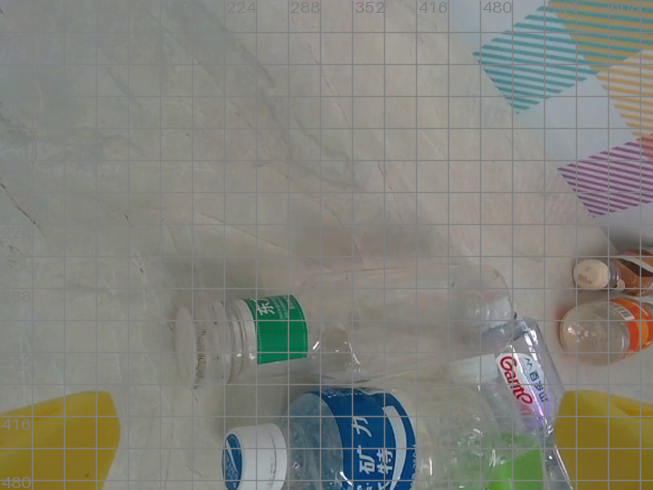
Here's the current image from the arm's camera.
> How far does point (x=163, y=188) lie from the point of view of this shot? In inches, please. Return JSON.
{"answer_in": 9.6}
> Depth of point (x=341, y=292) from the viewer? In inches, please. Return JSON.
{"answer_in": 9.2}
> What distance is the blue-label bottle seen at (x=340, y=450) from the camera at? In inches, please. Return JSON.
{"answer_in": 7.9}
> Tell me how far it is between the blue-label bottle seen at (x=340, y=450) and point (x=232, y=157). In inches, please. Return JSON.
{"answer_in": 7.0}
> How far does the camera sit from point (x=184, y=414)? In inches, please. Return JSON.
{"answer_in": 8.9}
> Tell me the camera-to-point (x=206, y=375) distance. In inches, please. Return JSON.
{"answer_in": 7.7}
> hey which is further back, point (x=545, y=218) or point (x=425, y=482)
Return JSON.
{"answer": "point (x=545, y=218)"}
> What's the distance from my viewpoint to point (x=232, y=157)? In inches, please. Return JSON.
{"answer_in": 10.7}
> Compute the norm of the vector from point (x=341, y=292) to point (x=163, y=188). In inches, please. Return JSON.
{"answer_in": 4.5}
